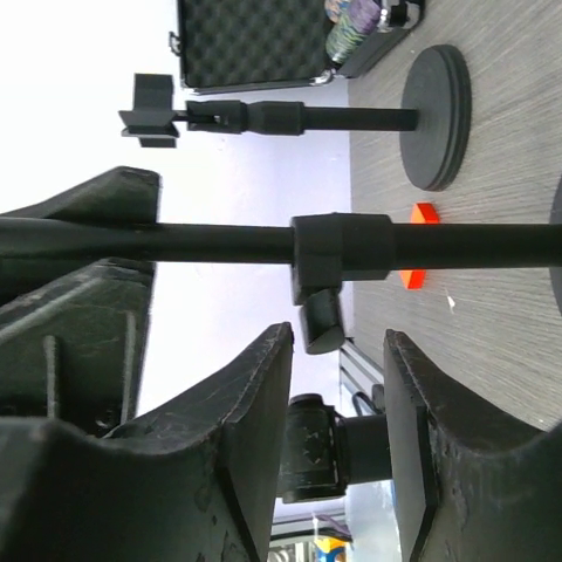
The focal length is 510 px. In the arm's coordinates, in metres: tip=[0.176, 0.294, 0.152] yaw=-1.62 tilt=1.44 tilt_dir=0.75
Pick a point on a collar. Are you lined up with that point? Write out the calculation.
Collar: at (343, 253)
Going straight down, the gripper lands at: (334, 339)
Error right in the image ≈ -0.005 m
Error up in the image ≈ 0.025 m
Image right, in the arm's axes = (cos(yaw), sin(yaw)) = (cos(-1.62), sin(-1.62)) = (-0.049, -0.999)
Image up, in the arm's axes = (-sin(yaw), cos(yaw)) = (0.999, -0.049)
Move = error right × image right + error up × image up = -0.005 × (-0.049, -0.999) + 0.025 × (0.999, -0.049) = (0.025, 0.004) m
Target = tip + move = (0.176, 0.294) + (0.025, 0.004) = (0.201, 0.298) m
Length of the move = √(0.025² + 0.004²) = 0.025 m
Lined up (within 0.02 m)? 0.025 ≥ 0.02, so no
